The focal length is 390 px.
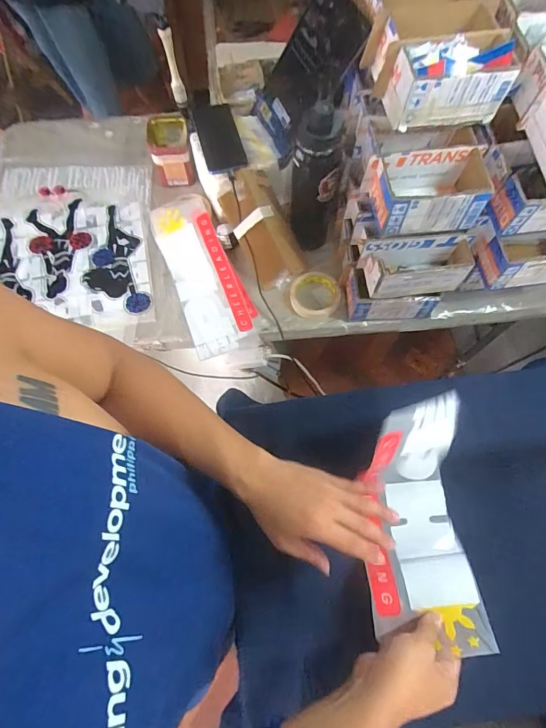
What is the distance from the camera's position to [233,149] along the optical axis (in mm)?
946

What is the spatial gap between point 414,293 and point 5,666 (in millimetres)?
687

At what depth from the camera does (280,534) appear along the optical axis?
1.290ft

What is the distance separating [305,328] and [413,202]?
290mm

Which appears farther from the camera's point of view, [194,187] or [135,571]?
[194,187]

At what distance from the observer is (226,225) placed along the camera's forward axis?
822 mm

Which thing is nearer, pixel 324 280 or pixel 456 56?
pixel 456 56

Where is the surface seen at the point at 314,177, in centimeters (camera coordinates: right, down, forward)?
(7.5, -32.9, 70.9)

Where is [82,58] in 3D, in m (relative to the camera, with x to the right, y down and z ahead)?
(-0.607, -0.970, 1.310)

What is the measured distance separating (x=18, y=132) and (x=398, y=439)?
109.3 cm

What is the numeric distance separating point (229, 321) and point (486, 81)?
0.531m

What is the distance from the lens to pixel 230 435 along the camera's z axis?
418 millimetres

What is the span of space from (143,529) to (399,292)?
1.844ft

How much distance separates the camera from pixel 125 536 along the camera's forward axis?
261mm

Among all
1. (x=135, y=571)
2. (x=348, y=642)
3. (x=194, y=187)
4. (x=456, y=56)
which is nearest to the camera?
(x=135, y=571)

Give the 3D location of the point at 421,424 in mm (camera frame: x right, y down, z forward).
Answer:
(178, 73, 461)

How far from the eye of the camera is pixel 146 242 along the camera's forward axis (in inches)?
33.29

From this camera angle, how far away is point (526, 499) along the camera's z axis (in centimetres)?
52.6

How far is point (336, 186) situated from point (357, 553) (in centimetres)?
59.5

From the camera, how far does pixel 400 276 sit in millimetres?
627

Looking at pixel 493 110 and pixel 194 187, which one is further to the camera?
pixel 194 187

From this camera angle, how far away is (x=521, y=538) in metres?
0.517

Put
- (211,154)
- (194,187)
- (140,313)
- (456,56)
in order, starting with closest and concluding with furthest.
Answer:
(456,56) → (140,313) → (194,187) → (211,154)
